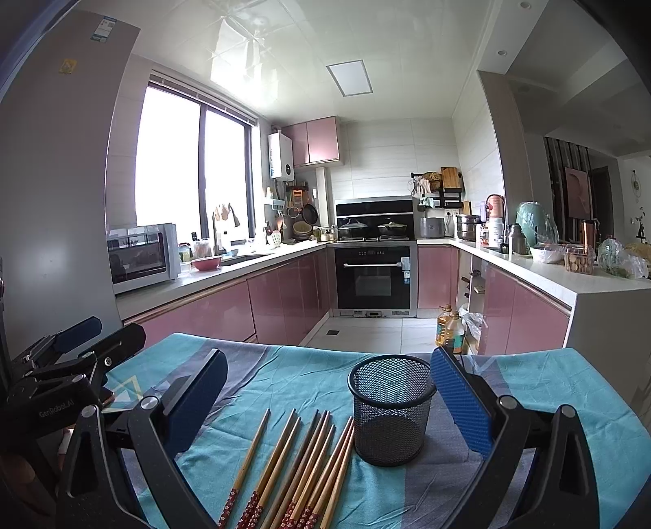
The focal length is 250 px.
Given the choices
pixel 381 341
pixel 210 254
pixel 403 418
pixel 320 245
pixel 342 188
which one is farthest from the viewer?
pixel 342 188

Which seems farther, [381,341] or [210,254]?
[381,341]

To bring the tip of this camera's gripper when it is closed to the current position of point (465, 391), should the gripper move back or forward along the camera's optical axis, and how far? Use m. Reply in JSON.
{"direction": "back", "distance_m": 0.056}

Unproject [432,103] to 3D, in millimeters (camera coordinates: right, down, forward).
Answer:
(1126, -1906, 2000)

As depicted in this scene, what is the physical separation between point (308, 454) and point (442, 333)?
177.6 centimetres

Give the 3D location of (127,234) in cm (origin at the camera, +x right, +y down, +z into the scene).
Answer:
(-76.6, -18.3, 71.9)

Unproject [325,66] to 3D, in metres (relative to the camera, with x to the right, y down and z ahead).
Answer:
(-0.014, -1.704, 1.436)

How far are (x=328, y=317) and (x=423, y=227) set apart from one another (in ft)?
4.455

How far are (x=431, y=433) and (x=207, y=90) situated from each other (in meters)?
2.380

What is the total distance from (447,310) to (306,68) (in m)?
2.226

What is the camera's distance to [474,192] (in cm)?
208.7

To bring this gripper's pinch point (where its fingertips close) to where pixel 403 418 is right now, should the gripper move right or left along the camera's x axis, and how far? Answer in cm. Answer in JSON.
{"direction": "right", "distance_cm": 6.5}

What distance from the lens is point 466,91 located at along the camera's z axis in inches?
59.41

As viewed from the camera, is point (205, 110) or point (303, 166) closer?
point (205, 110)

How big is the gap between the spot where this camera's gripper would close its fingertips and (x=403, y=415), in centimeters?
11.7

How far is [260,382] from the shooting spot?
38.0cm

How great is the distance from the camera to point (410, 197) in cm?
257.1

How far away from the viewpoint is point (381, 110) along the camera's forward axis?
2.285 meters

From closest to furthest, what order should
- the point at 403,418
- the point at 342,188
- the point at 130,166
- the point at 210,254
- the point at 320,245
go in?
the point at 403,418
the point at 130,166
the point at 210,254
the point at 320,245
the point at 342,188

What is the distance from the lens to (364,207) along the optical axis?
8.950ft

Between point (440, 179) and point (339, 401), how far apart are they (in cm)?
280.9

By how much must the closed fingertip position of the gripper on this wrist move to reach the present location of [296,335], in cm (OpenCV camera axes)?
(-23.6, 37.1, 172.7)

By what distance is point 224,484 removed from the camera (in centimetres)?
18.1

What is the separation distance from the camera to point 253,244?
2318mm

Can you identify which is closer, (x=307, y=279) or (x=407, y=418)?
(x=407, y=418)

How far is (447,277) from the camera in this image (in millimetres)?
2231

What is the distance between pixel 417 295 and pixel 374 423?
231.6 cm
